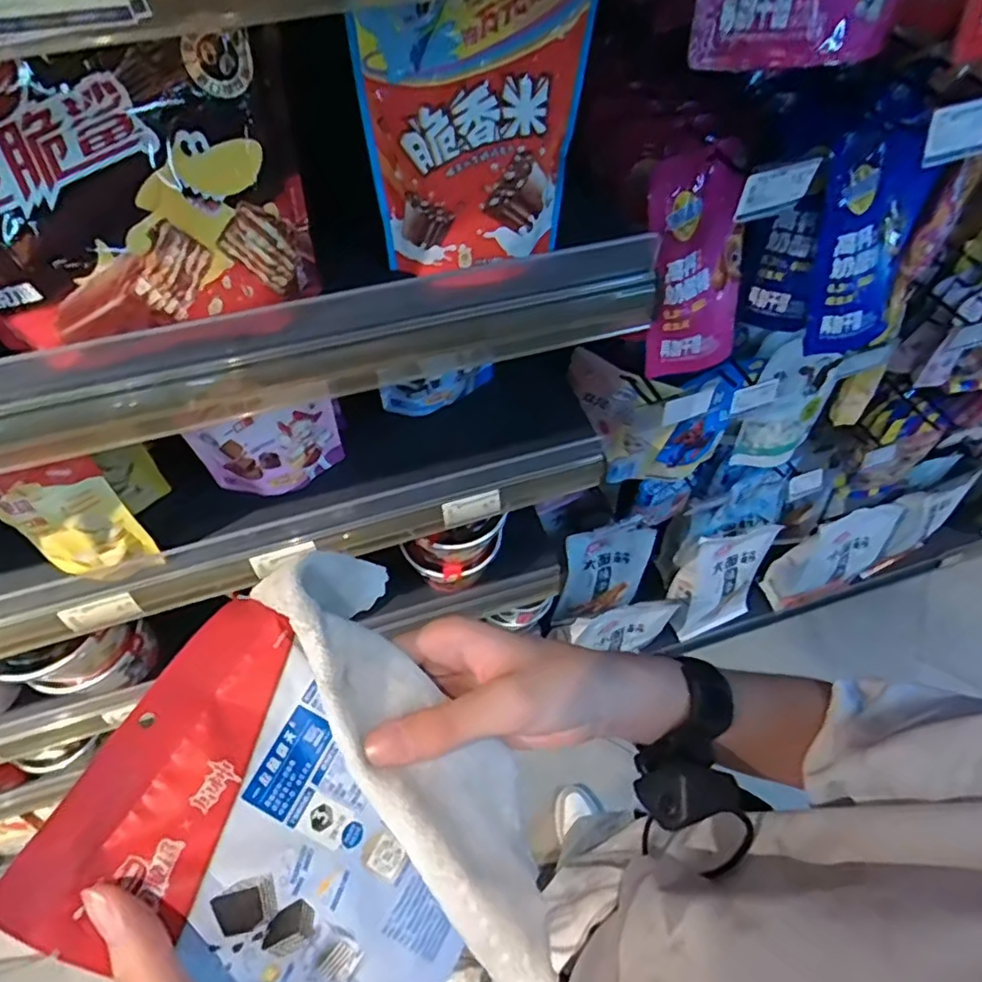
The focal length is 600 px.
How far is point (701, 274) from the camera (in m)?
0.570
